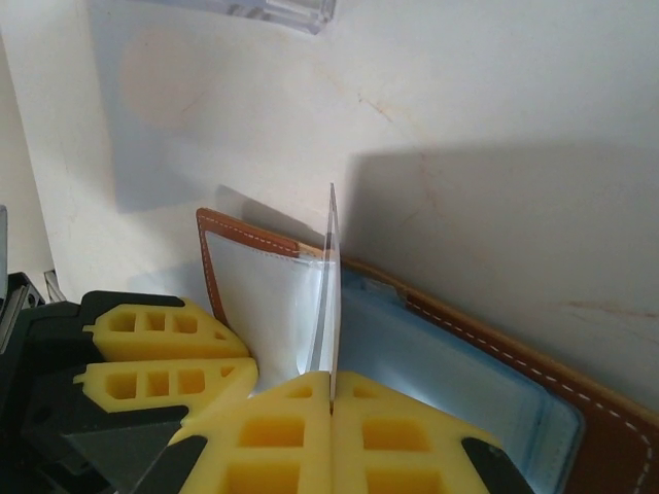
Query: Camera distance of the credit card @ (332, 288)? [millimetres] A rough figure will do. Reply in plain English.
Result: Approximately 120 millimetres.
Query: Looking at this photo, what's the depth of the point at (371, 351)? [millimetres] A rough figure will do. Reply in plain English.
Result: About 111 millimetres.
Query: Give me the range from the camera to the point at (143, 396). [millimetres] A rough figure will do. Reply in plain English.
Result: Looks like 138 millimetres.
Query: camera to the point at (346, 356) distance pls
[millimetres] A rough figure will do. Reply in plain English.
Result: The point at (346, 356) sits about 120 millimetres away.
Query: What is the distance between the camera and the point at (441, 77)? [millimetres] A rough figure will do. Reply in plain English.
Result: It's about 88 millimetres away.
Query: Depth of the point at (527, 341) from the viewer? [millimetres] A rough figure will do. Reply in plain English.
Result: 87 millimetres.
